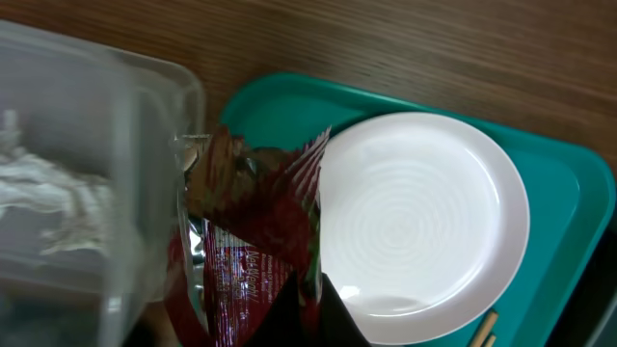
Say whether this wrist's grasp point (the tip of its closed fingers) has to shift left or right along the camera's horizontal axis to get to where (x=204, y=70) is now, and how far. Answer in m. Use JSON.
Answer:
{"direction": "left", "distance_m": 0.074}

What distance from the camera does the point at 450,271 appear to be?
0.255 meters

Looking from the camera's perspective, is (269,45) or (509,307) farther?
(509,307)

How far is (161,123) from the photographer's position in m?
0.228

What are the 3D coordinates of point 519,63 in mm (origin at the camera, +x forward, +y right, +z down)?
(226, 153, -81)

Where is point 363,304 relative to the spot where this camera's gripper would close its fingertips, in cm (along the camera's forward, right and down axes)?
(16.7, 4.7, 7.5)

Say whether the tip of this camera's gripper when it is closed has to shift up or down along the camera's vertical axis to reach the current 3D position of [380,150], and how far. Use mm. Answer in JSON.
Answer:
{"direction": "up", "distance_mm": 51}

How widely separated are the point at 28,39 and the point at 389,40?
0.249 m

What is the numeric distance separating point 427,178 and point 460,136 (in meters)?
0.039

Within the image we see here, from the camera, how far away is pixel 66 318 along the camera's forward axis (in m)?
0.269

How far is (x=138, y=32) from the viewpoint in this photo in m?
0.216

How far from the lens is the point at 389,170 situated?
23.2 centimetres

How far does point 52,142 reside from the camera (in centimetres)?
23.0

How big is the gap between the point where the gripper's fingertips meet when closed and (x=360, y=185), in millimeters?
147

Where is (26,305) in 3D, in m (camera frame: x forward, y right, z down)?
(0.264, -0.241, 0.111)

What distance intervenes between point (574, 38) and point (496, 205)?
132 millimetres

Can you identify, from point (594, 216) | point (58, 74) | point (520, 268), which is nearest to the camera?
point (58, 74)

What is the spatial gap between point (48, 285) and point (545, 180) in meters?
0.414

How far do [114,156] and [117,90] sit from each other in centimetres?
4.9

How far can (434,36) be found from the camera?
22.1 cm

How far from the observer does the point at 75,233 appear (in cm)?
24.8

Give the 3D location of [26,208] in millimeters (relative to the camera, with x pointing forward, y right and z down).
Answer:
(242, -221, 27)

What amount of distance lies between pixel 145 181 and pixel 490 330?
31.9cm

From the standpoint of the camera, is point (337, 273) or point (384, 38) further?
point (337, 273)

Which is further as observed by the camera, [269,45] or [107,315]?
[107,315]

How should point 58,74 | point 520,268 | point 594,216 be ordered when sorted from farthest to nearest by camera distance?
point 520,268 → point 594,216 → point 58,74

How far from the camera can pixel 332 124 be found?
0.757 feet
